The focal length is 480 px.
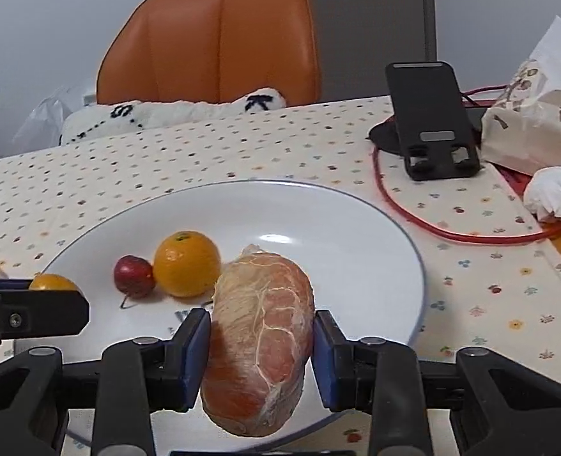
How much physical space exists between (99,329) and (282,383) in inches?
6.84

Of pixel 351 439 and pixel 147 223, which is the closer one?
pixel 351 439

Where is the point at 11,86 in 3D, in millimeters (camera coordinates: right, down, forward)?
(-1105, -576, 1679)

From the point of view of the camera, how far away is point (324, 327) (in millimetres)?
121

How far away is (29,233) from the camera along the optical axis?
378 mm

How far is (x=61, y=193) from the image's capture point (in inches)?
17.47

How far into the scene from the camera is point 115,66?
873mm

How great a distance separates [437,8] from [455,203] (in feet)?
5.14

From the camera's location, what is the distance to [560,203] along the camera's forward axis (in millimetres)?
274

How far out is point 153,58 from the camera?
880mm

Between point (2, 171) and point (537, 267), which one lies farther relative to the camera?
point (2, 171)

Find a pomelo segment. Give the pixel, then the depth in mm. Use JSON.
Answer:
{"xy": [259, 346], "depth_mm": 121}

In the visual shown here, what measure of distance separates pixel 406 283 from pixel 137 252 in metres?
0.17

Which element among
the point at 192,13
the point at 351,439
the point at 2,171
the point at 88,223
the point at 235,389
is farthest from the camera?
the point at 192,13

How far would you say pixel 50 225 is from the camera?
387 millimetres

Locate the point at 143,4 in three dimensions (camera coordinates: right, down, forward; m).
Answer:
(-0.281, -0.459, 0.879)

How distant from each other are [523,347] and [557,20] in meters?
0.36

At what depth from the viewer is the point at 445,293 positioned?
0.26 metres
